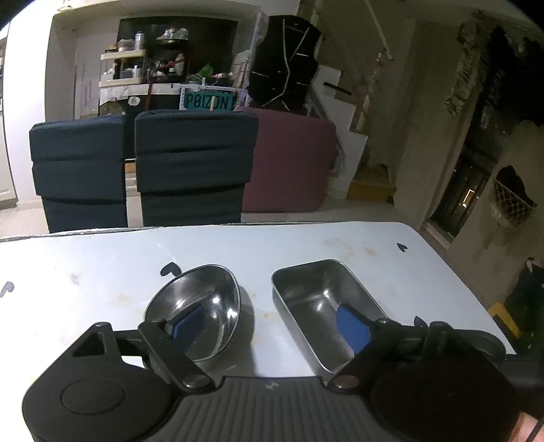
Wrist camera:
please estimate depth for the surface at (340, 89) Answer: Approximately 160.1 centimetres
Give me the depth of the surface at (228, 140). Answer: Approximately 71.6 centimetres
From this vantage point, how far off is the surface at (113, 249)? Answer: Approximately 30.3 centimetres
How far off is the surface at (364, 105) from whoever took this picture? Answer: Approximately 178.3 centimetres
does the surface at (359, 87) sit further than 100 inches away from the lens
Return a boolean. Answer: False
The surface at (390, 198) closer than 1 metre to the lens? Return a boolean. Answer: False
